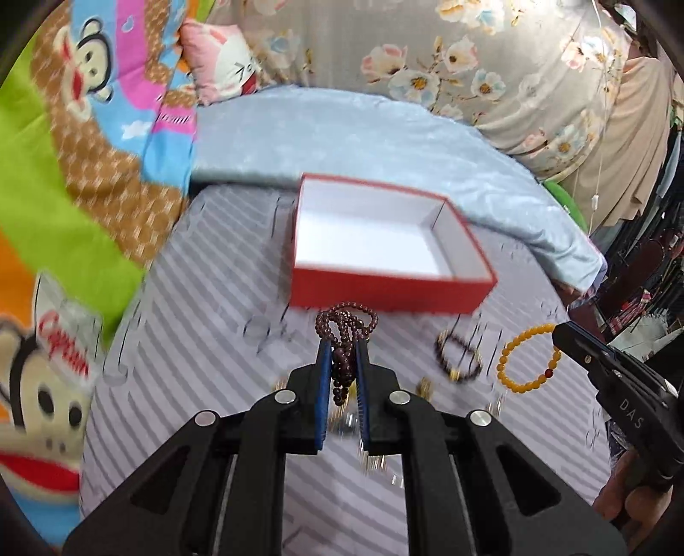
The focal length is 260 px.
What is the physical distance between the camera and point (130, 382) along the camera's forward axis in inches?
6.62

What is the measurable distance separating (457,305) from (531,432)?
187mm

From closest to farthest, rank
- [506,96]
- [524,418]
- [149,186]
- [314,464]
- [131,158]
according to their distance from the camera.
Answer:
[314,464] < [524,418] < [131,158] < [149,186] < [506,96]

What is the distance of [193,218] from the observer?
32.8 cm

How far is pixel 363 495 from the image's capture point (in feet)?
0.518

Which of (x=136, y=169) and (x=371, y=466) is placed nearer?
(x=371, y=466)

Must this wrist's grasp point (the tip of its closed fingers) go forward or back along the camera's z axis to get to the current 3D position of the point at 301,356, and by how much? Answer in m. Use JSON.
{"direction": "forward", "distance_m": 0.103}

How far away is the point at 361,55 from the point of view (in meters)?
0.777

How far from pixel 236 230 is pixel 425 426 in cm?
32.9

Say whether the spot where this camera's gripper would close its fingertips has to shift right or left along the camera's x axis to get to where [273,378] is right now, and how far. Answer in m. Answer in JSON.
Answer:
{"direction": "left", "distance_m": 0.060}

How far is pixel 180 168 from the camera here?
0.349m

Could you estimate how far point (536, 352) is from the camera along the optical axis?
28.2 cm

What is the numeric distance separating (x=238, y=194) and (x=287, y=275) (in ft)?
0.617

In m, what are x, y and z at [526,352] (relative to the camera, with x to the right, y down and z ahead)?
(0.249, 0.101, 0.280)

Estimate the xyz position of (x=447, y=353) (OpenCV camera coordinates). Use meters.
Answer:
(0.116, 0.083, 0.264)

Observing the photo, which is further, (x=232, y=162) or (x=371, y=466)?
(x=232, y=162)

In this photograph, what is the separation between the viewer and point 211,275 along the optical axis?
0.890 feet

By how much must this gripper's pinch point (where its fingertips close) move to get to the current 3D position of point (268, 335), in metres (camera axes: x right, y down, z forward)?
(-0.071, 0.021, 0.111)

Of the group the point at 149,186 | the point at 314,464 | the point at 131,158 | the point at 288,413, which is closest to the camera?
the point at 288,413

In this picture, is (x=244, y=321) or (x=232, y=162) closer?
(x=244, y=321)

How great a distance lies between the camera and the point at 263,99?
0.720 meters

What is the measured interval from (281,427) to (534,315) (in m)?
0.412

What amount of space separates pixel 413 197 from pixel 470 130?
947 millimetres

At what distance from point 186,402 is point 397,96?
1.231 metres

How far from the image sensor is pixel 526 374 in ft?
0.844

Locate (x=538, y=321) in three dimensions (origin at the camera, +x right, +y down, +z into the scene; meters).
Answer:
(0.304, 0.068, 0.320)

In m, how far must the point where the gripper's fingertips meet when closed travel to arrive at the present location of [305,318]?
0.137
